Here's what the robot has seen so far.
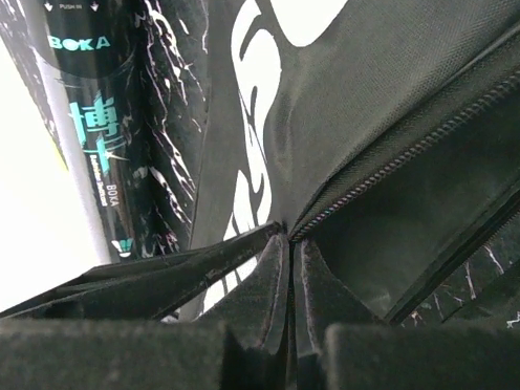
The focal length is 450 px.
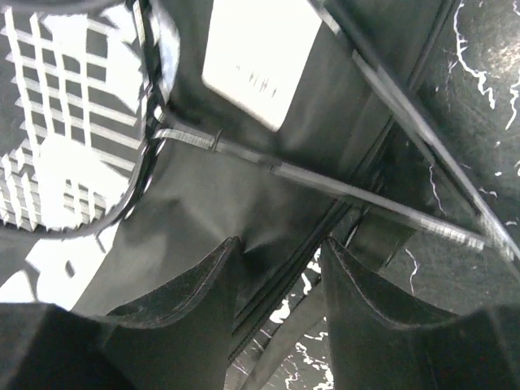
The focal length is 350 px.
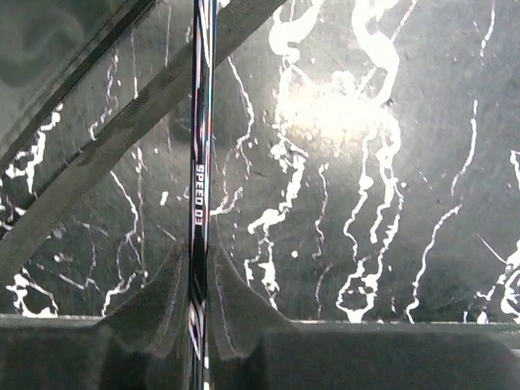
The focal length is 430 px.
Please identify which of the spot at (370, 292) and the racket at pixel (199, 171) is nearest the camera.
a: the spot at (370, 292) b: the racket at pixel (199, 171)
b
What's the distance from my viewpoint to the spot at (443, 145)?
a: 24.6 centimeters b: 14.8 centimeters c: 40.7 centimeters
a
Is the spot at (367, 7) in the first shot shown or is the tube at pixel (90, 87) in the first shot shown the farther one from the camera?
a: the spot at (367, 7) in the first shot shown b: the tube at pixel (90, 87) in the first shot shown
b
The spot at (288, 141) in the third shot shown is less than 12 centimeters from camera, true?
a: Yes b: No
b
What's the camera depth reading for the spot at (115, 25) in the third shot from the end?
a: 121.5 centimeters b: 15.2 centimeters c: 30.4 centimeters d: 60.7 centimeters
c
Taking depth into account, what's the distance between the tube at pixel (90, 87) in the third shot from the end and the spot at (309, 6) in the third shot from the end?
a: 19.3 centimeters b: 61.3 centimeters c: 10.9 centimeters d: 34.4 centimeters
a
